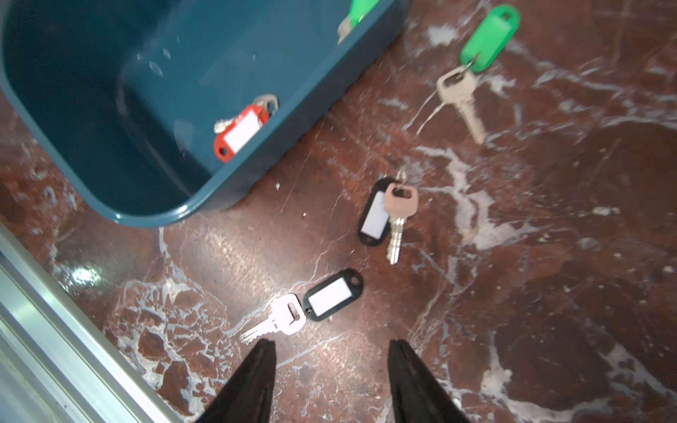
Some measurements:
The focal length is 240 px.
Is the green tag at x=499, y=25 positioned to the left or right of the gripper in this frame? right
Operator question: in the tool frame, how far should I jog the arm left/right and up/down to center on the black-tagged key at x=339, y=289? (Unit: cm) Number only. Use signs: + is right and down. 0.5, 3.6
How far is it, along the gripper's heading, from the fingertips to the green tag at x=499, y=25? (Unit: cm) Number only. 14.1
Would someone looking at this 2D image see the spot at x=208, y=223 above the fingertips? yes
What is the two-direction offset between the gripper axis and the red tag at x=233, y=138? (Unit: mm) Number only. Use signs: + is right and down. -74, -55
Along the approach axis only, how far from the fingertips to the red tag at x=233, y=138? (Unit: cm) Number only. 12.0
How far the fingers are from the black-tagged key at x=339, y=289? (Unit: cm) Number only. 7.8
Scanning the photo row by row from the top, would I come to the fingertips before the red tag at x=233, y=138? no
